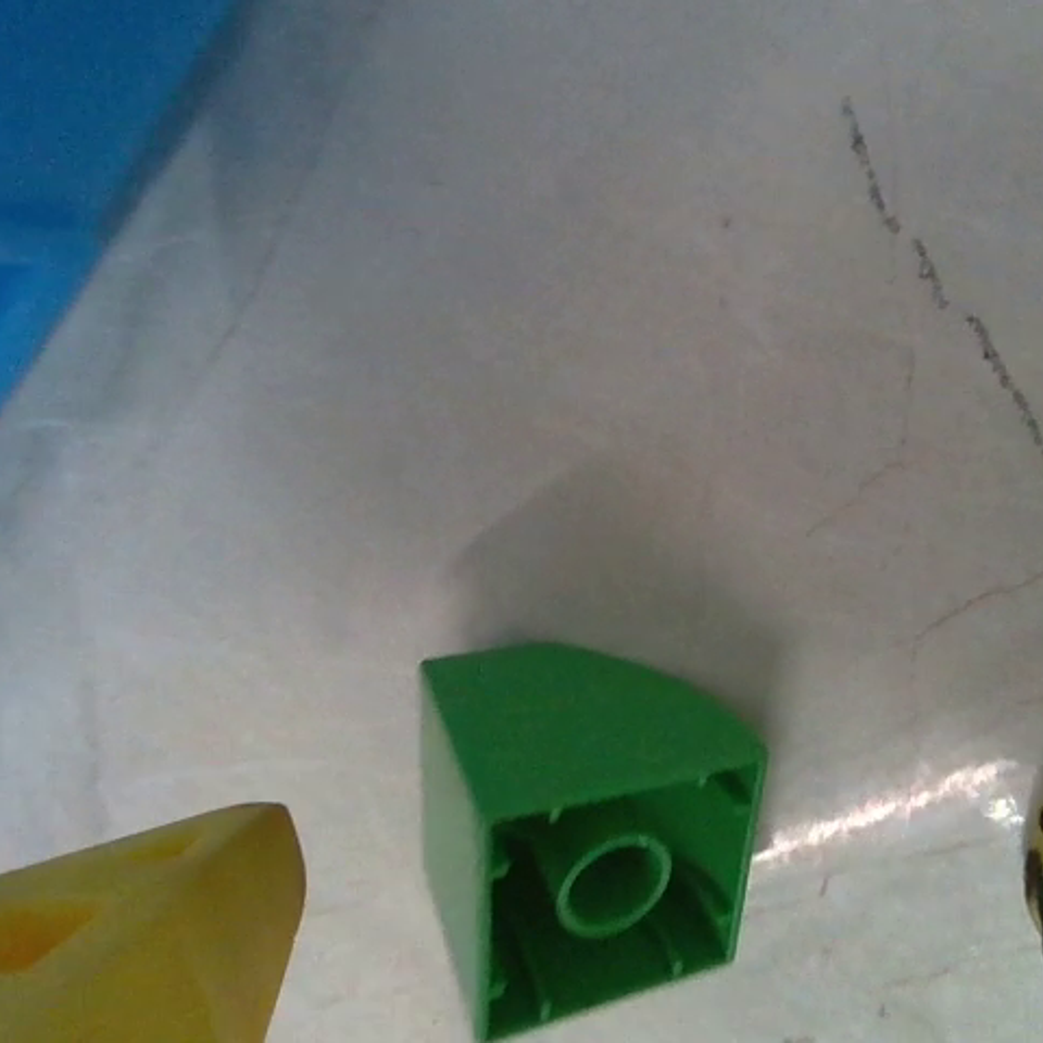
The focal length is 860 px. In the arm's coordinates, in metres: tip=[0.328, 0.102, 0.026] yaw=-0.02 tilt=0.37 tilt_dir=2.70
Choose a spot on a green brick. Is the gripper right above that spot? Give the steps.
Green brick: at (589, 859)
Spot straight below the gripper: (661, 846)
Offset right in the picture ≈ -0.006 m
Offset up in the picture ≈ 0.002 m
Picture right, in the arm's axes = (cos(yaw), sin(yaw)) = (cos(-0.02), sin(-0.02)) = (1.000, -0.020)
Picture up, in the arm's axes = (-sin(yaw), cos(yaw)) = (0.020, 1.000)
Move = offset right × picture right + offset up × picture up = -0.006 × (1.000, -0.020) + 0.002 × (0.020, 1.000) = (-0.006, 0.002) m
Goal = tip + move = (0.328, 0.102) + (-0.006, 0.002) = (0.322, 0.104) m
Length of the move = √((-0.006)² + 0.002²) = 0.006 m
Lined up (within 0.02 m)? 0.006 < 0.02, so yes
